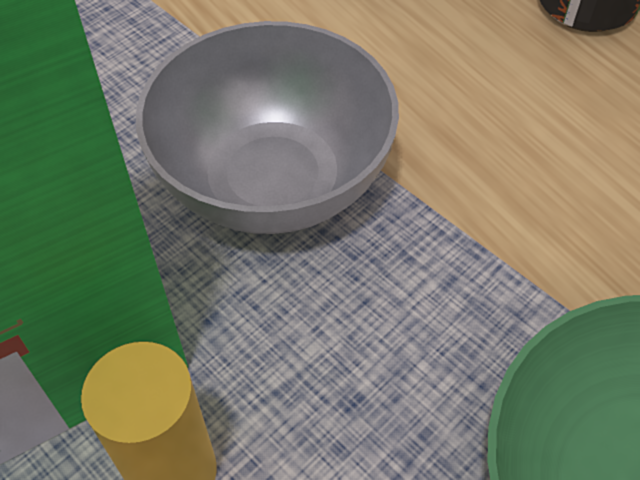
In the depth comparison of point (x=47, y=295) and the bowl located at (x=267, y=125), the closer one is point (x=47, y=295).
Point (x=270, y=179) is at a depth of 39.5cm.
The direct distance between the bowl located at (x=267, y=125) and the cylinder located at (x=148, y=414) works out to 20.4cm.
